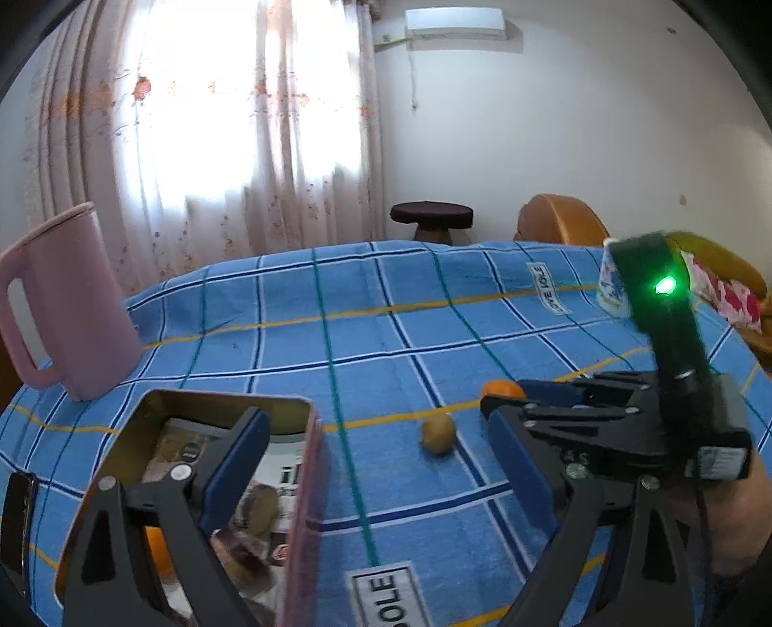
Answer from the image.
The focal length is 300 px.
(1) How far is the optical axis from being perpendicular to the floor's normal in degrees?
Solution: 30°
